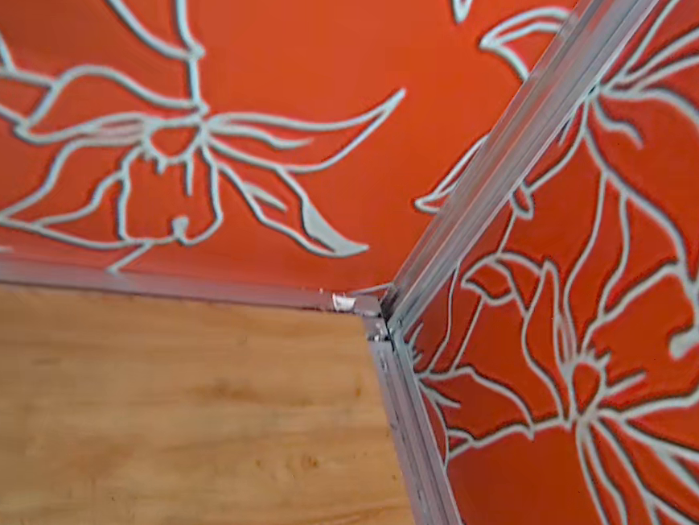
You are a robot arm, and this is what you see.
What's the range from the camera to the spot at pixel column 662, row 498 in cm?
32.7 centimeters
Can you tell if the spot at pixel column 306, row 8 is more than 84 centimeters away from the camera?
no
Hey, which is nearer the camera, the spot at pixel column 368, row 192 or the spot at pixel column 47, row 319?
the spot at pixel column 47, row 319
